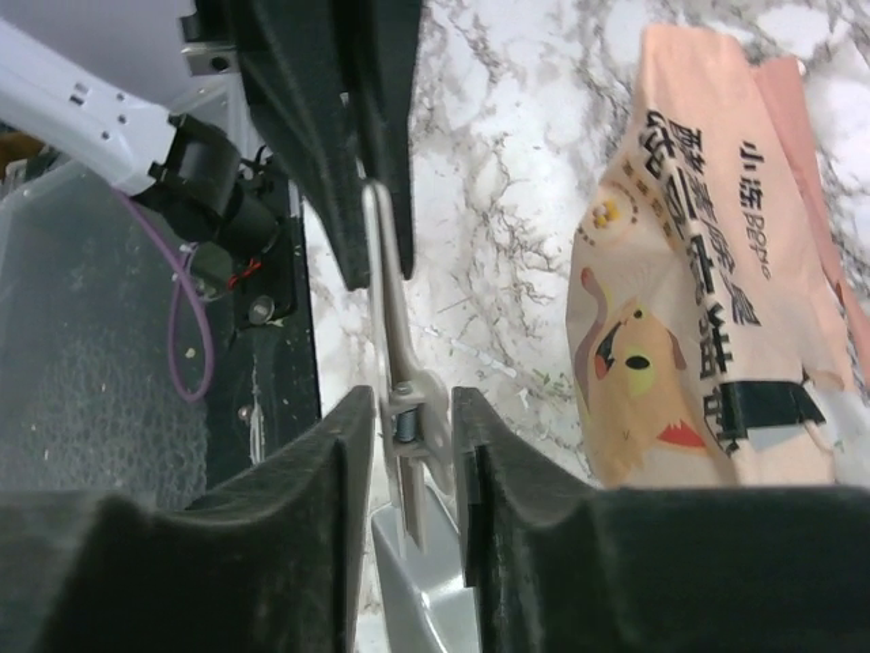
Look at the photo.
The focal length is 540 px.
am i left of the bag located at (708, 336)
Yes.
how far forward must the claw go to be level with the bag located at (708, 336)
About 0.050 m.
